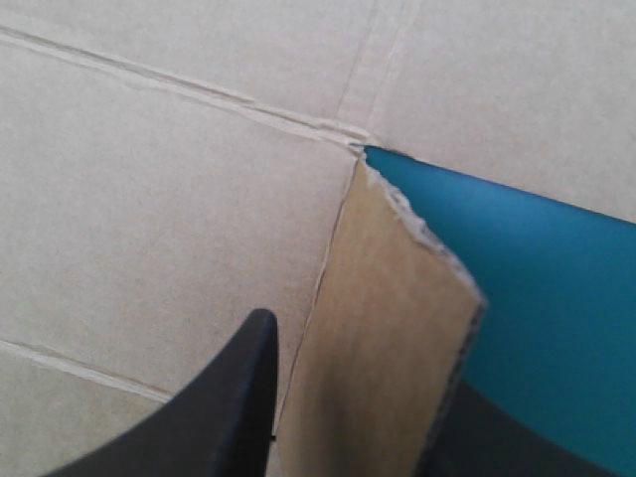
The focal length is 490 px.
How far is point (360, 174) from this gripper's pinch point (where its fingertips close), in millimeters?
47

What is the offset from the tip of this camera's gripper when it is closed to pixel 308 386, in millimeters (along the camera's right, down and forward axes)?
(-4, 17, 20)

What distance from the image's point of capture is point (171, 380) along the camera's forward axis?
0.542 ft

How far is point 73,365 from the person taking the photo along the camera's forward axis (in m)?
0.17

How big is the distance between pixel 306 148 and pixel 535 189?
0.07m

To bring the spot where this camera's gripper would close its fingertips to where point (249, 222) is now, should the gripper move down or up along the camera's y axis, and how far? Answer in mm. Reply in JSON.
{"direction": "up", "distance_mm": 30}

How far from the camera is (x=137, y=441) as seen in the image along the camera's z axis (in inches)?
2.64

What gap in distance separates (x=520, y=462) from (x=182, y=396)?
2.01 inches

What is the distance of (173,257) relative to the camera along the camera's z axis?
0.16 metres

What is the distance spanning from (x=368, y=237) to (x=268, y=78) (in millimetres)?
57

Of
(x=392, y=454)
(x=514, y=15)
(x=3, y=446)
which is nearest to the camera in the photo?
(x=392, y=454)

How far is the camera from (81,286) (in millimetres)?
163

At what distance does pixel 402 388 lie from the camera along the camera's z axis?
0.09 metres

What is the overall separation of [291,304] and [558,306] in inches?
3.12

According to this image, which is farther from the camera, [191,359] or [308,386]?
[191,359]

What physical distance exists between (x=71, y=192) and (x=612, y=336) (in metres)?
0.17

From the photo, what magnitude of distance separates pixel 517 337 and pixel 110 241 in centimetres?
12.9

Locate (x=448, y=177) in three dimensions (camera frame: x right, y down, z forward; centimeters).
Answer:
(3.8, -1.1, 14.2)

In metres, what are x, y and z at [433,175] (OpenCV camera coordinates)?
(0.034, -0.012, 0.142)

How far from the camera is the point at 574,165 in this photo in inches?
5.35

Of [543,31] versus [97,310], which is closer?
[543,31]

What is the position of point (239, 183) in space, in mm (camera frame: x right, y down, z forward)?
(-23, -10, 149)

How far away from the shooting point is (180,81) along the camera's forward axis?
0.14 metres

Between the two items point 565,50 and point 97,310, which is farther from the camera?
point 97,310

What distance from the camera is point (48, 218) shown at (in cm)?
15.9

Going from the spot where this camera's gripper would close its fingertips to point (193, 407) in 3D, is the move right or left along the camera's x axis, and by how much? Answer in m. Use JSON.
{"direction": "left", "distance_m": 0.021}

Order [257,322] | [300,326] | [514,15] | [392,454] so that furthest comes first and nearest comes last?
[300,326] > [514,15] > [257,322] > [392,454]
